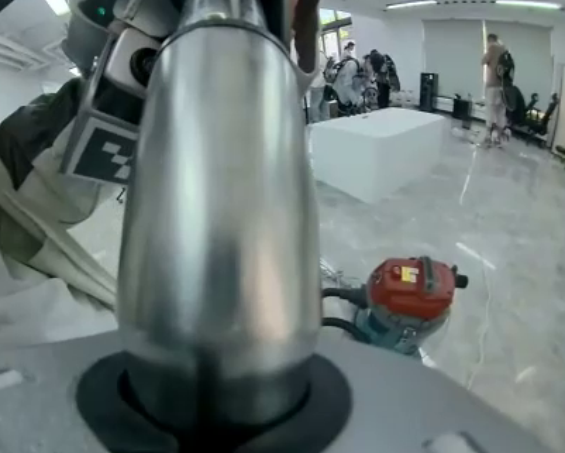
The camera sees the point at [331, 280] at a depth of 4 ft.
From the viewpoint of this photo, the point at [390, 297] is 2 ft away.
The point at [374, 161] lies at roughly 5 ft from the camera.
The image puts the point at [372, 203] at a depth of 6 ft.
